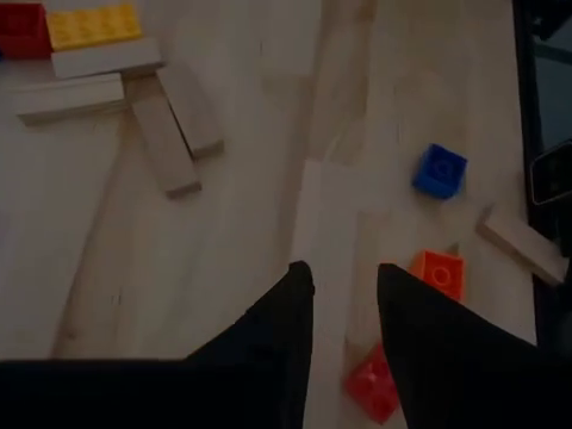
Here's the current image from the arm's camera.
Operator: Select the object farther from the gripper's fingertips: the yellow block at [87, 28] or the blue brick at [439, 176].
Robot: The yellow block.
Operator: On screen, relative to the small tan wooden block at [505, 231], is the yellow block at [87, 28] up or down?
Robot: Up.
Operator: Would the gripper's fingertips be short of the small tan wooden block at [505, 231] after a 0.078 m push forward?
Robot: Yep.
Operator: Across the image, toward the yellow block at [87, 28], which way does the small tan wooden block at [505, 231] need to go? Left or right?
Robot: Left.
